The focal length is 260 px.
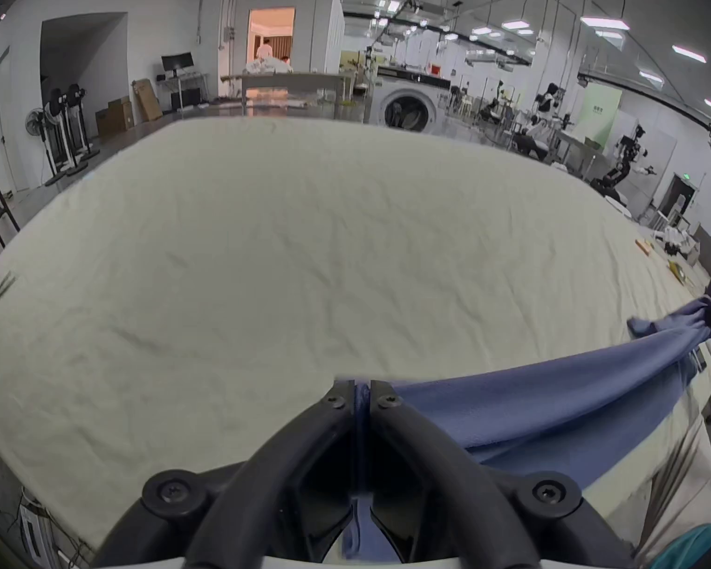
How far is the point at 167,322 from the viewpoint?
0.208 meters

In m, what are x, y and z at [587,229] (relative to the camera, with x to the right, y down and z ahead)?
(0.607, -0.133, 0.502)

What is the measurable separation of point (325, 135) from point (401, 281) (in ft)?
1.927

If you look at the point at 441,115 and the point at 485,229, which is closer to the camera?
the point at 485,229

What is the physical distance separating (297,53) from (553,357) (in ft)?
22.984

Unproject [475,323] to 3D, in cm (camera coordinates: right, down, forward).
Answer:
(12.9, 4.3, 26.4)

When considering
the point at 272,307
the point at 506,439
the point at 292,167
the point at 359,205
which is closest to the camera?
the point at 506,439

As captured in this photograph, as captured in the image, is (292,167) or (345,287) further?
(292,167)

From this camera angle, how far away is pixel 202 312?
0.734ft

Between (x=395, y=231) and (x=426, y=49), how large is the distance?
25.298ft

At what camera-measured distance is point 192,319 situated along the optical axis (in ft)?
0.709

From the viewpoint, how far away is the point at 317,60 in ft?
14.988

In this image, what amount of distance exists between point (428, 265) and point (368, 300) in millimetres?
101

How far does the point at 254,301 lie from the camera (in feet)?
0.803

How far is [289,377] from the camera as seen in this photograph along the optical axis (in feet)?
0.646

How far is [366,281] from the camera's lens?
11.28 inches

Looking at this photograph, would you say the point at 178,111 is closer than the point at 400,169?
No

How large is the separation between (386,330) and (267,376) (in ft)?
0.376

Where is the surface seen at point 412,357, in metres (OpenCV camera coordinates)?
(0.050, 0.065, 0.226)

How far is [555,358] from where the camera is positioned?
236 millimetres

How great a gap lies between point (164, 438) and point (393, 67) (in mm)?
2150

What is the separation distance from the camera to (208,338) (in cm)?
20.7

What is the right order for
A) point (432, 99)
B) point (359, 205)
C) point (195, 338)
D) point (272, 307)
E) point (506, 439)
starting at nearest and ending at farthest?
point (506, 439) < point (195, 338) < point (272, 307) < point (359, 205) < point (432, 99)
